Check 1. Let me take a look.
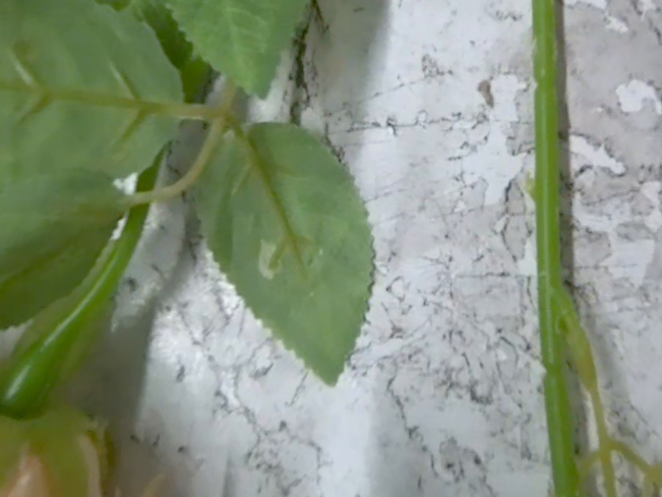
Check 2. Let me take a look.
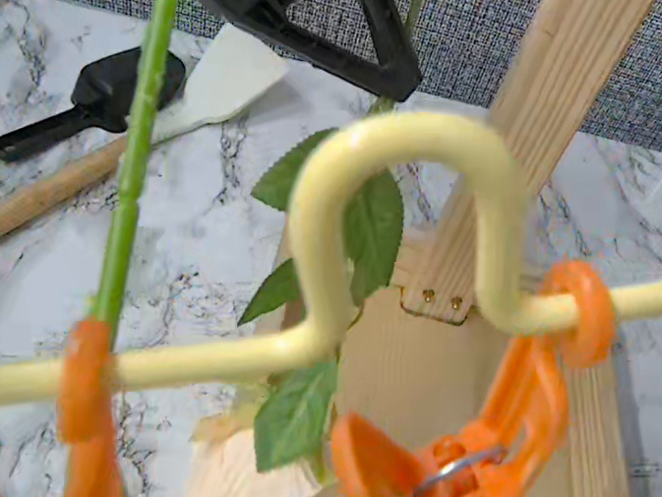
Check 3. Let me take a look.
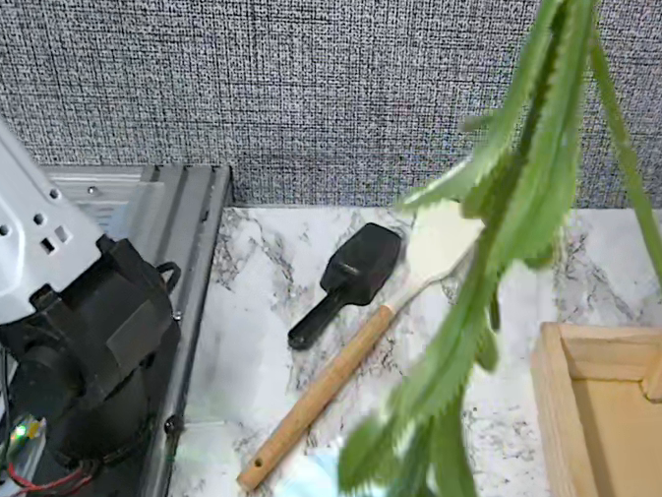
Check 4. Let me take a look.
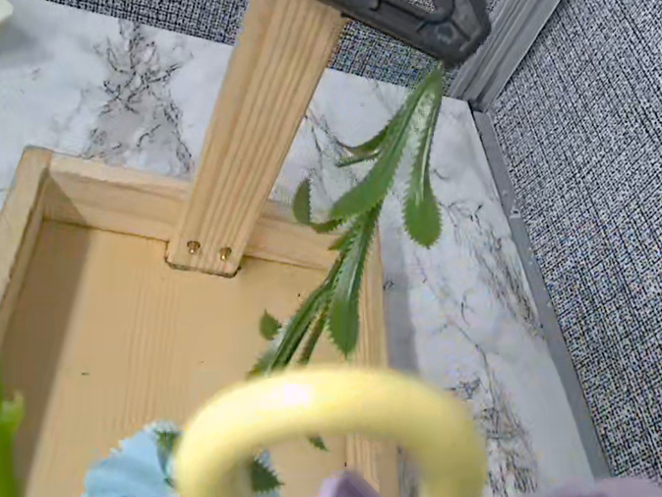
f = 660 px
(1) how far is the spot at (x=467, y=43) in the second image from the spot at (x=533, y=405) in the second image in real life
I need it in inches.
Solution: 23.8 inches
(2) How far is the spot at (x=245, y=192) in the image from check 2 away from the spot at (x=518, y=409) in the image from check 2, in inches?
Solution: 18.1 inches
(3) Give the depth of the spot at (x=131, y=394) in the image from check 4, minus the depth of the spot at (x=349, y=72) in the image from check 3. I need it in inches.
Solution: -10.6 inches
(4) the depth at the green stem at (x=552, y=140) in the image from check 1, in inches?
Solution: 5.2 inches
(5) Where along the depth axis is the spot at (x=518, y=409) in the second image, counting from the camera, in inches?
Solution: 3.9 inches
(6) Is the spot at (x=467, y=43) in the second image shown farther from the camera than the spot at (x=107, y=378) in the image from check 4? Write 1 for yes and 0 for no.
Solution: 1
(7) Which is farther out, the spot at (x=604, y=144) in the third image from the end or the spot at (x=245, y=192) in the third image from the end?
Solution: The spot at (x=604, y=144) in the third image from the end
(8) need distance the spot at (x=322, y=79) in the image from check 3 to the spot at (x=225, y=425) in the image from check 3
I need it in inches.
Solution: 13.8 inches
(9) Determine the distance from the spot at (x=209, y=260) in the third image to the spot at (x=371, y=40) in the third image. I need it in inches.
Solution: 10.4 inches
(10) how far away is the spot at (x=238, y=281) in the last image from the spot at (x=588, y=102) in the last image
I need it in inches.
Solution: 14.7 inches
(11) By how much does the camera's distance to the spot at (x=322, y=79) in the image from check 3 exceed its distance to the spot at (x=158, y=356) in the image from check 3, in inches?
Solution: 5.2 inches
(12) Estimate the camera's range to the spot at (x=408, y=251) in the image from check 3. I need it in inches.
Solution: 25.8 inches
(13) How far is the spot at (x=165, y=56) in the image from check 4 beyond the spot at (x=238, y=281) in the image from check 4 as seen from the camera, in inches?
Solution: 4.7 inches
